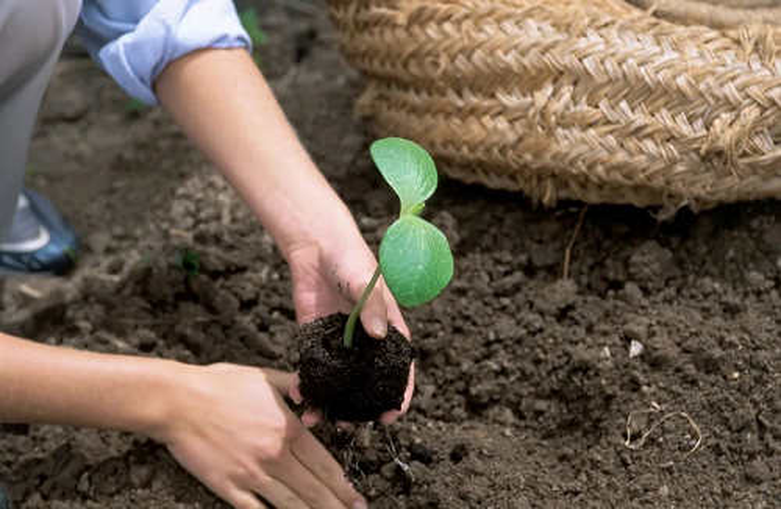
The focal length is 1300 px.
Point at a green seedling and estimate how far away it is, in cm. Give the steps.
Position in the image: (410, 233)
Edges: (405, 306), (411, 142)
Size in pixels = √((411 - 405)² + (306 - 142)²) = 164 px
Real size ≈ 12.5 cm
Depth = focal length · real size / size in pixels = 1300 · 12.5 / 164 = 99.1 cm
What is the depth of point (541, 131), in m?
1.355
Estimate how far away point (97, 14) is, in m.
1.298
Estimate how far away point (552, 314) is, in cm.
136.6
